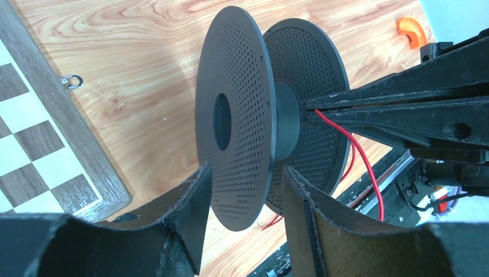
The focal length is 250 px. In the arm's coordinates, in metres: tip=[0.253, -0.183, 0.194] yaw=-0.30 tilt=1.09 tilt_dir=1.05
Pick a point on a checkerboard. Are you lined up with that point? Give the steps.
Checkerboard: pixel (46, 184)
Where the gripper would land if lowered straight down: (190, 175)
Offset right in the image ≈ -0.142 m
Offset up in the image ≈ -0.012 m
Image right, in the arm's axes = (cos(yaw), sin(yaw)) = (cos(-0.30), sin(-0.30)) = (0.955, -0.296)
Image up, in the arm's axes = (-sin(yaw), cos(yaw)) = (0.296, 0.955)
Move = offset right × image right + offset up × image up = -0.142 × (0.955, -0.296) + (-0.012) × (0.296, 0.955) = (-0.139, 0.031) m
Goal = tip + move = (0.253, -0.183) + (-0.139, 0.031) = (0.114, -0.152) m
Distance to move = √((-0.139)² + 0.031²) = 0.142 m
Lined up (within 0.02 m)? 0.142 ≥ 0.02, so no
